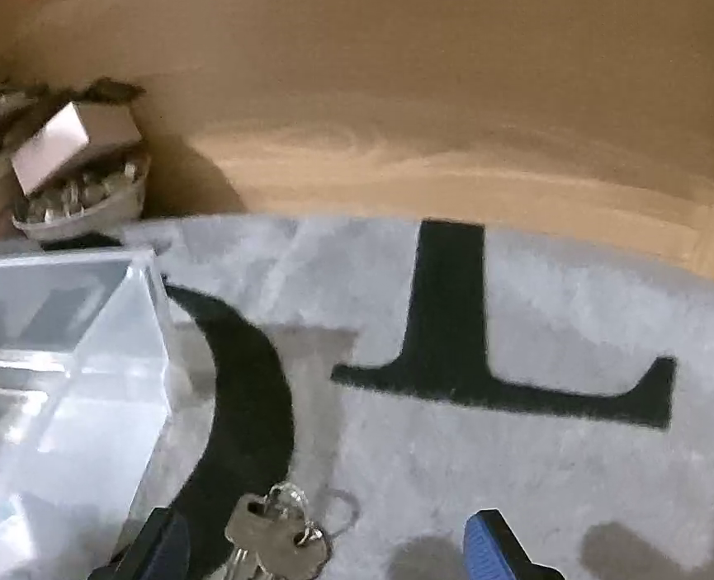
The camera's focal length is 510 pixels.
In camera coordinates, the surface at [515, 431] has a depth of 20.4 centimetres.
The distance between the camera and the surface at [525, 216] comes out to 35.7 centimetres.
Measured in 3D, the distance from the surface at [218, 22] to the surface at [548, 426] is 31.9 centimetres.
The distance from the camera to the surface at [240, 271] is 29.5 centimetres.
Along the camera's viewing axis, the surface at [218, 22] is 31.0 centimetres out.
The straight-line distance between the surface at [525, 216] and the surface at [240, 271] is 20.4 centimetres.
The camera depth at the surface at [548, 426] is 20.4 centimetres.
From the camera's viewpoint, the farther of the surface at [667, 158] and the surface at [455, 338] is the surface at [667, 158].
